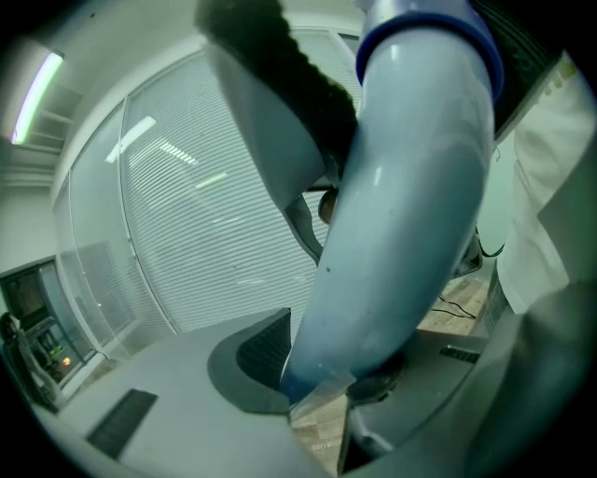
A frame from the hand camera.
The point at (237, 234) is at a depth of 0.656 meters.
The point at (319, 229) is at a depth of 0.703 meters.
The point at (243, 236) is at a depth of 0.661 meters.
